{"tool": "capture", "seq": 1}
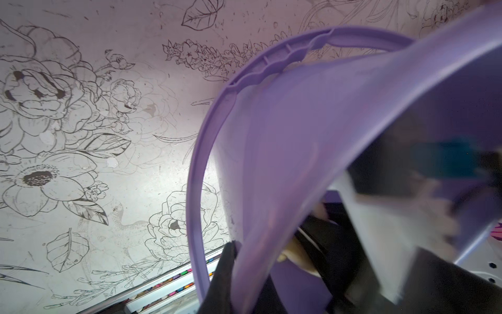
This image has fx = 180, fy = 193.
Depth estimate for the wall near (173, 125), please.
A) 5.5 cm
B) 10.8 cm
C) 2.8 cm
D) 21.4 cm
D
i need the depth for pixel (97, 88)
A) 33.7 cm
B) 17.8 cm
B
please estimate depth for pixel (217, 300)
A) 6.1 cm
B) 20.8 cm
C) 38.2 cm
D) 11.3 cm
A
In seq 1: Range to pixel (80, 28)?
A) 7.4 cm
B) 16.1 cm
B
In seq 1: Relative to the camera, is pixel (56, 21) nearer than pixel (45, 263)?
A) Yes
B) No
A
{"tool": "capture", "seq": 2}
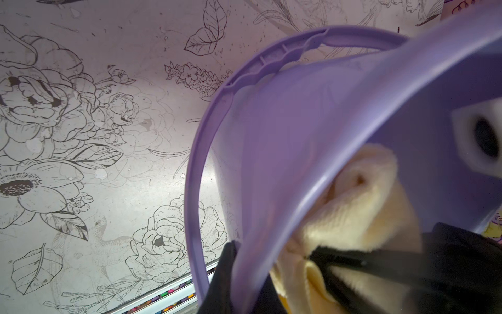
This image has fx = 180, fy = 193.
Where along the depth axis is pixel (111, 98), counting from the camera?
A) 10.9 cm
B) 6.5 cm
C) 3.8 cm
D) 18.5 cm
D
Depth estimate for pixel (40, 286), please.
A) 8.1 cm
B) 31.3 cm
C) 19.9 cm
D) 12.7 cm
C
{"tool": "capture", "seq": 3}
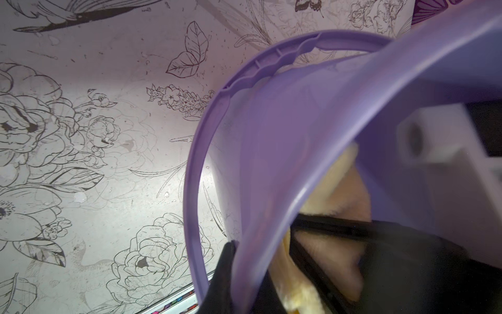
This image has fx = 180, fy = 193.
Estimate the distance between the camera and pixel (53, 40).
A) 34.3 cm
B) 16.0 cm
B
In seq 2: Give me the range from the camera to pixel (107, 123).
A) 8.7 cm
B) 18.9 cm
B
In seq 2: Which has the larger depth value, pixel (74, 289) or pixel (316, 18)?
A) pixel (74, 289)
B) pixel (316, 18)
B
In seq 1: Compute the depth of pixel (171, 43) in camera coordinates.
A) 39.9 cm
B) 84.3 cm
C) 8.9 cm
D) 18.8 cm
D
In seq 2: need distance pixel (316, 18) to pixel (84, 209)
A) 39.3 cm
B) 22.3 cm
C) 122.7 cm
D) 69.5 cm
A
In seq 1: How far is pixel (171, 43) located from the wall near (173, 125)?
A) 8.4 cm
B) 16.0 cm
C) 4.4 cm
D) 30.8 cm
A
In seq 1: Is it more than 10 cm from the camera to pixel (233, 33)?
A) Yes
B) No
A
